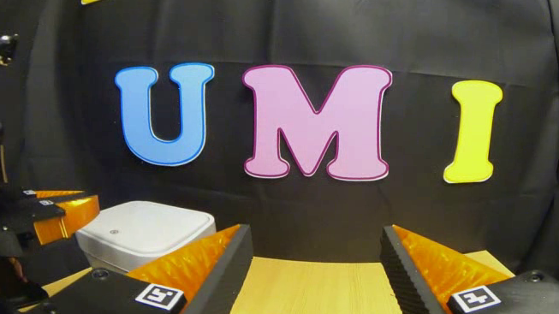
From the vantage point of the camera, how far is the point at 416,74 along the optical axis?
1.842 feet

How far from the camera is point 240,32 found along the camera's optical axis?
61.3 cm

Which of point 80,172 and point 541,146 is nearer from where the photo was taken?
point 541,146

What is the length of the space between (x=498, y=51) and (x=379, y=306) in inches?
31.86

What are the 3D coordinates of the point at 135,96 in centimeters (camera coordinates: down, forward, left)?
(-17.8, 68.6, 41.5)

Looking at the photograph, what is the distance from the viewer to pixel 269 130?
0.65m

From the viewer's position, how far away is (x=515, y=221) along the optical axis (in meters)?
0.60

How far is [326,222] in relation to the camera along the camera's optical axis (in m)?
0.70

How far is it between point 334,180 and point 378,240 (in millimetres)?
247

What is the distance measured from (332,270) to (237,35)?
76.8 centimetres

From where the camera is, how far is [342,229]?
27.40 inches

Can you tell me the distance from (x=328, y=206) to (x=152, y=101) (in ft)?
1.87

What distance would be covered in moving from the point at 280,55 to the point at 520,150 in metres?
0.73

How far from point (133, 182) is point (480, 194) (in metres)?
1.00

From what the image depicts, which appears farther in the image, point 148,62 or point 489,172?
point 148,62

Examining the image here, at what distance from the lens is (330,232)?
705 mm

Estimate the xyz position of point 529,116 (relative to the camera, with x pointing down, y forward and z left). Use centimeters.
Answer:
(-9.7, 52.6, -70.2)

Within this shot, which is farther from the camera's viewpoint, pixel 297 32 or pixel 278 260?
pixel 278 260

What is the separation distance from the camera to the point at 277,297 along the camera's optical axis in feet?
1.99

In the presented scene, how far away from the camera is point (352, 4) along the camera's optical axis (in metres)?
0.55

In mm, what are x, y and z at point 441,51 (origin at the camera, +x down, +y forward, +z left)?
(-284, 540, -396)
